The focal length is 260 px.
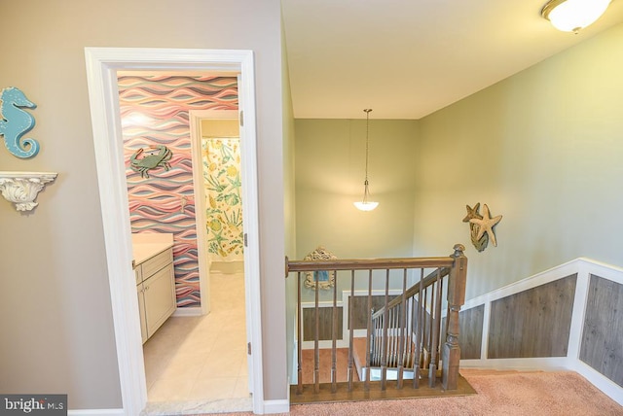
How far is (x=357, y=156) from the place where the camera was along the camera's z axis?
4465 mm

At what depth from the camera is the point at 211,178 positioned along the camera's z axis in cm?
429

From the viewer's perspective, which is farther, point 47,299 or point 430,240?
point 430,240

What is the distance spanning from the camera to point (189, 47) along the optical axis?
134 centimetres

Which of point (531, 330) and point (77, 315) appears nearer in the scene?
point (77, 315)

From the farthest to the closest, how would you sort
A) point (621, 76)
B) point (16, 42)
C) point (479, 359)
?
1. point (479, 359)
2. point (621, 76)
3. point (16, 42)

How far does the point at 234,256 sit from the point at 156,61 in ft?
11.4

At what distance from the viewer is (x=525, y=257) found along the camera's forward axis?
2.35m

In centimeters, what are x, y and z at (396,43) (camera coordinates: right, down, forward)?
(58, -112, 178)

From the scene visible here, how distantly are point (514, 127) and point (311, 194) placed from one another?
2.85 m

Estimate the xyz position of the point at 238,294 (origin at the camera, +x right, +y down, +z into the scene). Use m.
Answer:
(-0.95, 1.13, 3.44)

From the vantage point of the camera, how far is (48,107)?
4.50ft

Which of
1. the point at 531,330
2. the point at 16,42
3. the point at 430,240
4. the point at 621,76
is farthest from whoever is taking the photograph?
the point at 430,240

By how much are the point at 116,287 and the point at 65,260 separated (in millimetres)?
317

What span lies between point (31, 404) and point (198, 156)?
2.09 m

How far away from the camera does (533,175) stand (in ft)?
7.38

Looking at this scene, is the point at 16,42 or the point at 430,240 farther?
the point at 430,240

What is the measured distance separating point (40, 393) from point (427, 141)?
15.9 feet

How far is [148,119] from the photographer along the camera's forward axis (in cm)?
259

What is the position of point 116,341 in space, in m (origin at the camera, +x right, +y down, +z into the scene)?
(-1.14, 0.78, 1.53)

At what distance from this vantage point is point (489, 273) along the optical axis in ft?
9.20

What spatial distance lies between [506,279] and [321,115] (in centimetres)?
316

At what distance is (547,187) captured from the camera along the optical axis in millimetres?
2127
